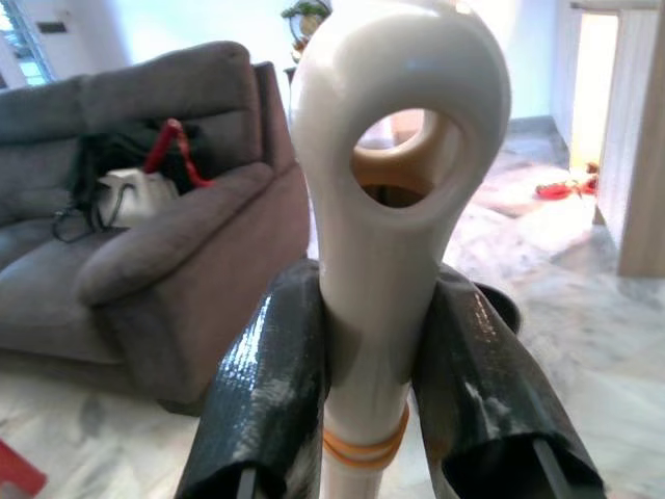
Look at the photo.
- nearer the camera, the spot at pixel [464, 179] or the spot at pixel [647, 66]: spot at pixel [464, 179]
- camera range to the spot at pixel [158, 294] (inches): 37.2
- camera-to-spot at pixel [368, 286] distance (inches): 2.7
- distance from camera to the spot at pixel [498, 141] (inches): 2.5
